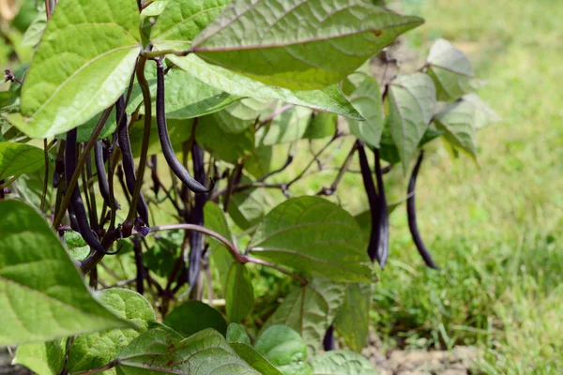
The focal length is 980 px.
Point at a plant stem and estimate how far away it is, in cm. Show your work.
Position in the image: (145, 137)
Edge pixels: (132, 221), (145, 58)
Apparent size = sqrt((145 - 132)^2 + (221 - 58)^2) = 164 px
Physical size ≈ 9.7 cm
Distance from the camera = focal length * physical size / apparent size = 980 * 9.7 / 164 = 58.0 cm
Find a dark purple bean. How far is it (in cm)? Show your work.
Position in the image: (197, 218)
Edge pixels: (190, 288), (199, 147)
Apparent size = sqrt((199 - 190)^2 + (288 - 147)^2) = 141 px
Physical size ≈ 13.6 cm
Distance from the camera = focal length * physical size / apparent size = 980 * 13.6 / 141 = 94.5 cm
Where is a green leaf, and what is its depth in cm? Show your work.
Position in the image: (264, 90)
Edge pixels: (160, 47), (361, 116)
Apparent size = sqrt((361 - 160)^2 + (116 - 47)^2) = 213 px
Physical size ≈ 13.6 cm
Distance from the camera = focal length * physical size / apparent size = 980 * 13.6 / 213 = 62.6 cm
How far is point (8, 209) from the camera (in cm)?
54.6
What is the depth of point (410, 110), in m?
0.931
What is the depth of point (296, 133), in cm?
98.8
